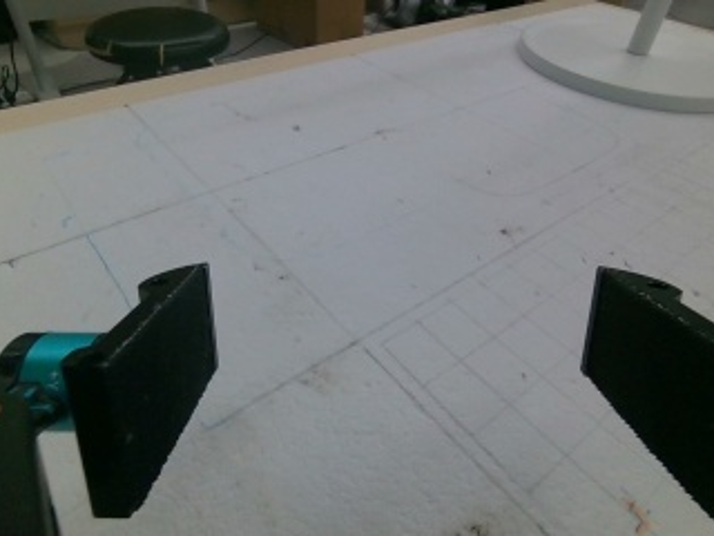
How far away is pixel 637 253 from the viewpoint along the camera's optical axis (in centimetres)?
23.9

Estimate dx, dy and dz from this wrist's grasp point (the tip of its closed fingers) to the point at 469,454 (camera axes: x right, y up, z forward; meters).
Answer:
(0.028, -0.052, 0.042)

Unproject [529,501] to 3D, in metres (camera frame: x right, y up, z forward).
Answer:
(0.052, -0.070, 0.146)

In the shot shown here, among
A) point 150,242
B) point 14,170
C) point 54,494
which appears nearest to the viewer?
point 54,494

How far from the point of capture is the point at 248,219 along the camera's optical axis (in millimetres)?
241

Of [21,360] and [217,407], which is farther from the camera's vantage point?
[217,407]

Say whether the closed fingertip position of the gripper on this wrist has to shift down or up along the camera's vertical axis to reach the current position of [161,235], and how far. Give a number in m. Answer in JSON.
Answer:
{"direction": "up", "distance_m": 0.023}

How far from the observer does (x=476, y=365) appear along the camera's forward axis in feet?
0.60

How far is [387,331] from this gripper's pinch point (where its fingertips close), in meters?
0.08

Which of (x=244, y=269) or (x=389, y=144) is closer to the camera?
(x=244, y=269)

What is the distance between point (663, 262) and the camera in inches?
9.25

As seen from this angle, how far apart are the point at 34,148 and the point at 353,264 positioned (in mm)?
209

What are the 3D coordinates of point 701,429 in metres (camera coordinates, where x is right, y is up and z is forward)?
(0.052, -0.024, 0.072)

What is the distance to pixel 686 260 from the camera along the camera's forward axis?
237 millimetres

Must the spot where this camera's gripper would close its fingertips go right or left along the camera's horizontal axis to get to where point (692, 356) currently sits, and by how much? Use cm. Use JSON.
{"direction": "right", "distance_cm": 4.3}

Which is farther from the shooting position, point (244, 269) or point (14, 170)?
point (14, 170)

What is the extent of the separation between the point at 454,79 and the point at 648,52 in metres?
0.19

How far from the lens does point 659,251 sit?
9.48 inches

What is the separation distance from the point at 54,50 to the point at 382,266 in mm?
2187

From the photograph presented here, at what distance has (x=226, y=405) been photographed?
6.45 inches

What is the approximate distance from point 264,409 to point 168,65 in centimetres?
102.0

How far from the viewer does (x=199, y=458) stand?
149mm

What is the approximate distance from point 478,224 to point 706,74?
313 millimetres

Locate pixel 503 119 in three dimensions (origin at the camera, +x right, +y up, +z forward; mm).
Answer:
(104, 106, 345)

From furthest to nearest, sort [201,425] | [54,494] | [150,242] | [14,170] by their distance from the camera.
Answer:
[14,170] > [150,242] > [201,425] > [54,494]

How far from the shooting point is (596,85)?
0.38 metres

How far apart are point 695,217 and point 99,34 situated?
1.13 m
